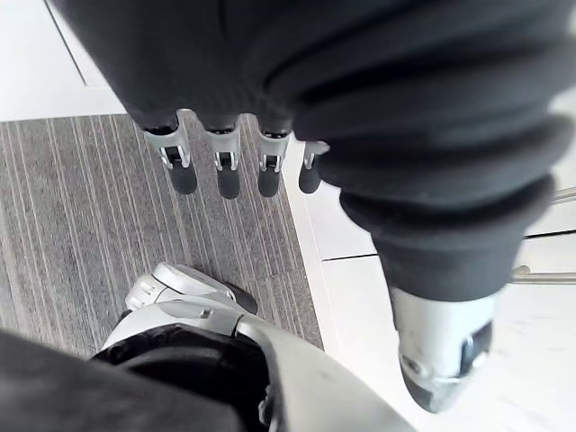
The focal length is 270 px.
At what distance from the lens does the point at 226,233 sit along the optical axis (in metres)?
0.609

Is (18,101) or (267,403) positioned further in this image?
(18,101)

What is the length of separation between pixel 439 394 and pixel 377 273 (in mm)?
360

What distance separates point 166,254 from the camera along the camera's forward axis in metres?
0.565

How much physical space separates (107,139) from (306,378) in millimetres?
648

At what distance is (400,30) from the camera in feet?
0.128

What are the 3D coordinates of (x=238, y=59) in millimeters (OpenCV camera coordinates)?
(-12, -34, 57)

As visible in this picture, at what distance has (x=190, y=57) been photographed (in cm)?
6.1

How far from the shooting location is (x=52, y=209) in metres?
0.510

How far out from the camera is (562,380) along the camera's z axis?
0.233m

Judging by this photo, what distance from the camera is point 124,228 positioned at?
54.5 centimetres

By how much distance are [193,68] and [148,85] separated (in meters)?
0.018

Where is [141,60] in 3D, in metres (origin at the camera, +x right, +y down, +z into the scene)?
(-0.036, -0.038, 0.064)

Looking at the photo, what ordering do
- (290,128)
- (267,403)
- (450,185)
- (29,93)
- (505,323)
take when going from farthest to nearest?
1. (29,93)
2. (505,323)
3. (290,128)
4. (267,403)
5. (450,185)

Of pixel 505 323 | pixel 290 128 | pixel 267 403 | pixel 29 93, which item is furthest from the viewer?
pixel 29 93

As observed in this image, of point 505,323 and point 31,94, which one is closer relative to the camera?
point 505,323

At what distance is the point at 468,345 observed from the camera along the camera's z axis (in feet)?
0.225

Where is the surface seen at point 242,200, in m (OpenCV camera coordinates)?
(-0.123, -0.052, 0.631)

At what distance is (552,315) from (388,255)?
0.876 feet

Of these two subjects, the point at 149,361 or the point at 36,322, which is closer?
the point at 149,361

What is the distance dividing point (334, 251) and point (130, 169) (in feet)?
1.470

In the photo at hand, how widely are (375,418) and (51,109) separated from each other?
0.697 meters

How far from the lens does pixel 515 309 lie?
0.259 metres
